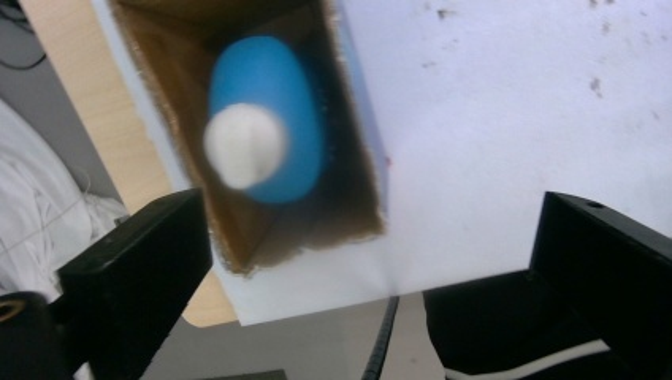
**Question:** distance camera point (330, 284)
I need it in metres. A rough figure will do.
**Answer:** 0.38 metres

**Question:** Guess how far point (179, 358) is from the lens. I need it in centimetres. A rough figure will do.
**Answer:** 134 centimetres

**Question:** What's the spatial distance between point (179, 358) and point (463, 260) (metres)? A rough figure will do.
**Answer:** 1.37 metres

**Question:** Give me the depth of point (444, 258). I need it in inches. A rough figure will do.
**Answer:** 14 inches

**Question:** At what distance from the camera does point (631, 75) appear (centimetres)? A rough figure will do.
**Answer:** 29 centimetres

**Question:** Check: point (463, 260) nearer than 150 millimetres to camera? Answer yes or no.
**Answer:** No

